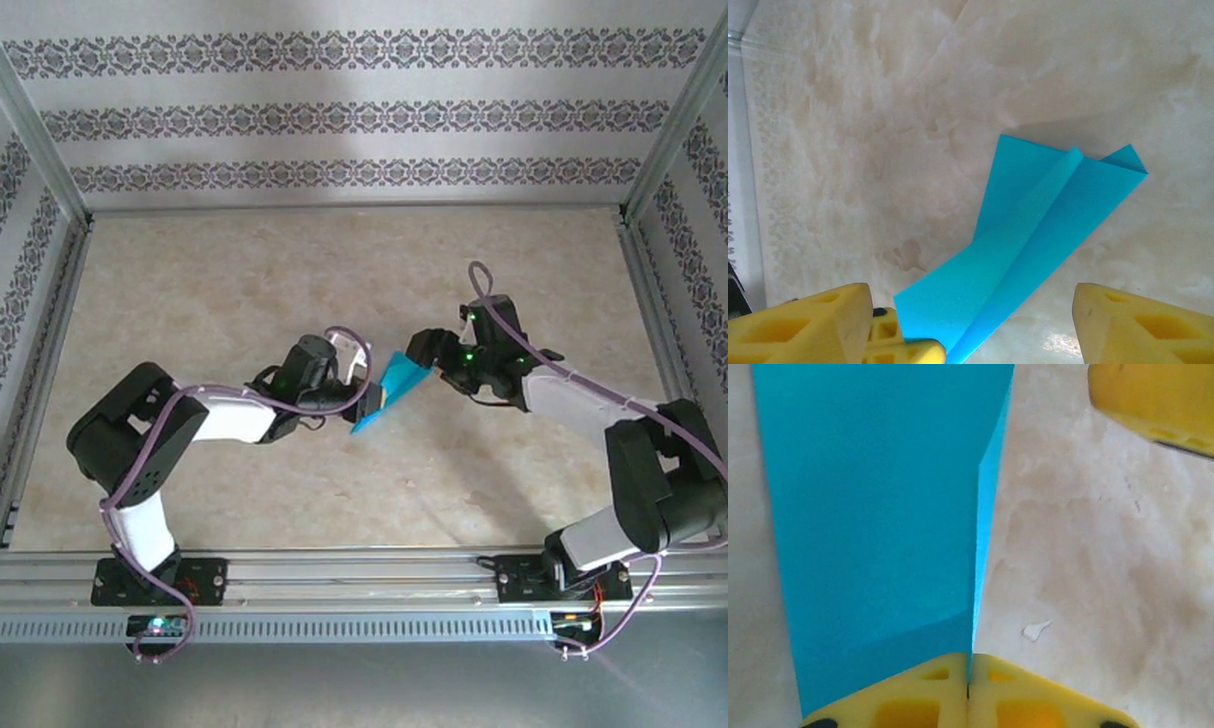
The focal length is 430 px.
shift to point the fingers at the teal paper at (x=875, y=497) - 0.03 m left, then 0.02 m up
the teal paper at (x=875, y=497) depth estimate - 0.14 m
